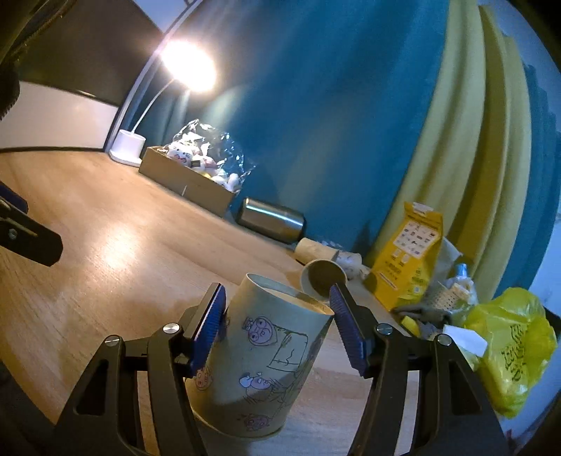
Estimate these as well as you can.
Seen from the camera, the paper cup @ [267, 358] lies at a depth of 8.2 cm.
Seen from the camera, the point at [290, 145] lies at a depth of 56.3 cm.
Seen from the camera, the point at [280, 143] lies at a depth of 56.1 cm.
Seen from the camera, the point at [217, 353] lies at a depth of 9.0 cm.
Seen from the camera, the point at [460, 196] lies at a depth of 54.5 cm.
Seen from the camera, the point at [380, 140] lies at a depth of 54.9 cm.
